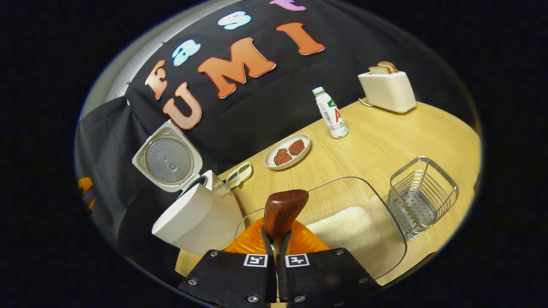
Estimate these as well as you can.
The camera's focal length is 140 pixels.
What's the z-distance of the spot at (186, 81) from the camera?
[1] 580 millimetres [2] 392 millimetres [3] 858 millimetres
1
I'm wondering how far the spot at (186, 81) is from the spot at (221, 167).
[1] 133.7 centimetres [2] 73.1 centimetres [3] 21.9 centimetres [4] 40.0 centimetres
2
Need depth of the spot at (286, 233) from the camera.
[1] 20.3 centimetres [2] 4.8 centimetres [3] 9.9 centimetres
3
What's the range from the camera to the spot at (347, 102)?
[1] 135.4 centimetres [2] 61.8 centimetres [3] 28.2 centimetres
2
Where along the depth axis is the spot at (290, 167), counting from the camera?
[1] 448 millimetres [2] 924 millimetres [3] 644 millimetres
1
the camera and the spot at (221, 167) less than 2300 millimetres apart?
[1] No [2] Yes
2
